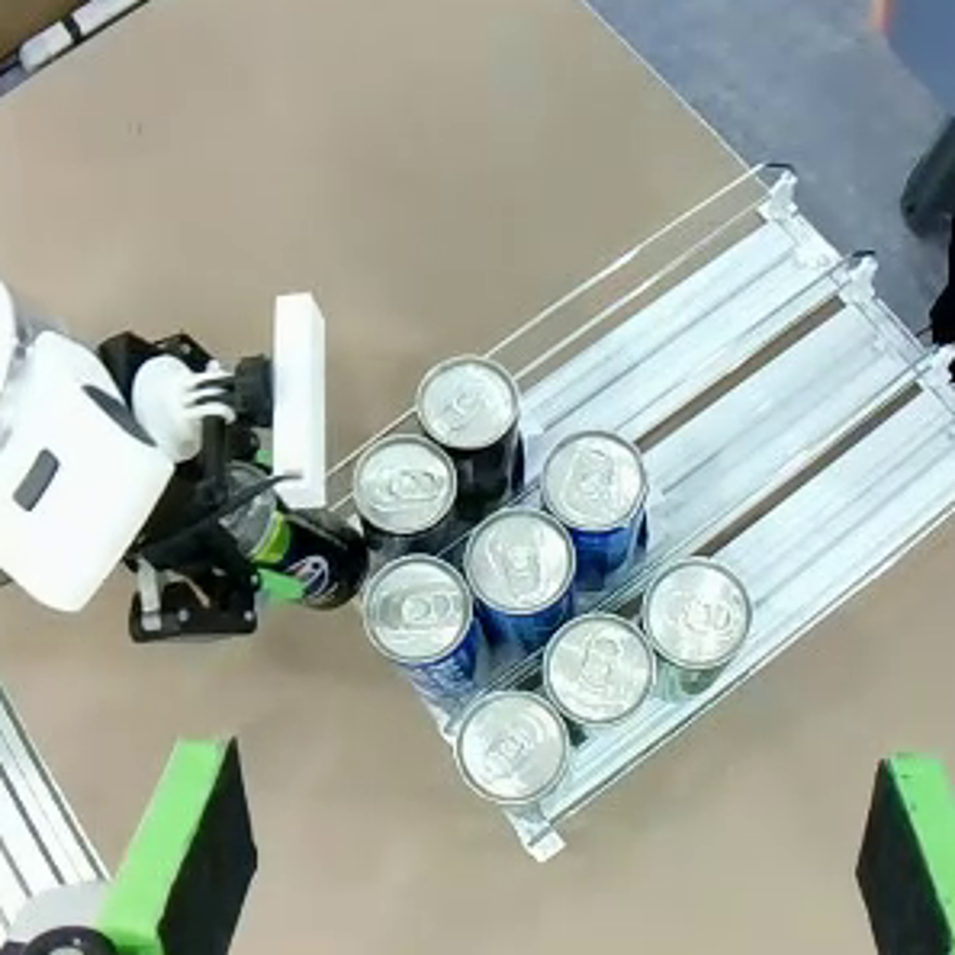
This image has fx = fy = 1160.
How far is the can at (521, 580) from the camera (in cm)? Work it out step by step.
True size ≈ 4.6 cm
Edges: (471, 580), (570, 580)
Size in pixels = 570 - 471 = 99 px
Distance from the camera = focal length × true size / size in pixels = 1160 × 4.6 / 99 = 53.9 cm
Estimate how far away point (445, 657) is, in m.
0.524
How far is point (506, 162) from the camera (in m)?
0.770
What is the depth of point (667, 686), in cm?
63.3
